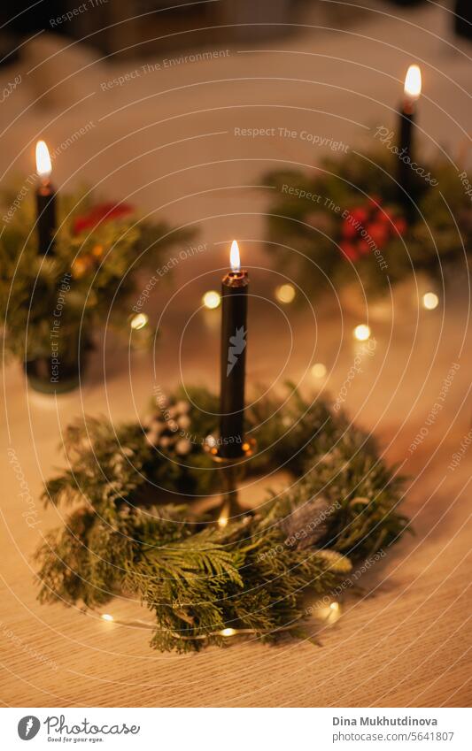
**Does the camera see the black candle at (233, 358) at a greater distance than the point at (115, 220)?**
No.

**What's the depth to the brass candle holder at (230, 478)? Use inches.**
Approx. 46.2 inches.

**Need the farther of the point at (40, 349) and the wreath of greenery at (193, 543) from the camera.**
The point at (40, 349).

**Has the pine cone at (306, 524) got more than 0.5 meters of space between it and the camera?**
Yes.

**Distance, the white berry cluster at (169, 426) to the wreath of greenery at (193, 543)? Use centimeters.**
Approx. 14.6 centimeters.

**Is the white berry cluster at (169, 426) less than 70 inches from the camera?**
Yes.

